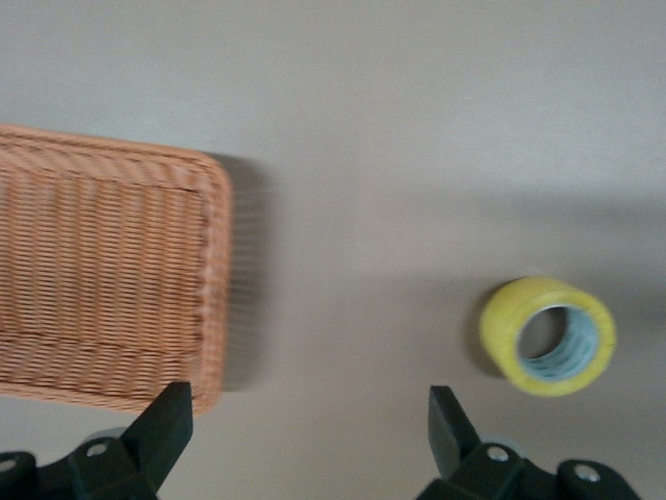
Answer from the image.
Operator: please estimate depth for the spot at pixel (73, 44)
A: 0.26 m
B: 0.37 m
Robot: B
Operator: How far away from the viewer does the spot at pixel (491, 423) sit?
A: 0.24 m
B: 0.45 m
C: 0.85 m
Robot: B
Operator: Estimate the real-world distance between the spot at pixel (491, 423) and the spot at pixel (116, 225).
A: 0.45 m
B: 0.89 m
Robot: A
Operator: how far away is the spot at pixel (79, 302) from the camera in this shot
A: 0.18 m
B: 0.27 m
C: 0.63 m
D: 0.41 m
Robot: D
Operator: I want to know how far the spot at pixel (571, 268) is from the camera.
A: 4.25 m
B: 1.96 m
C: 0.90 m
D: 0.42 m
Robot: D
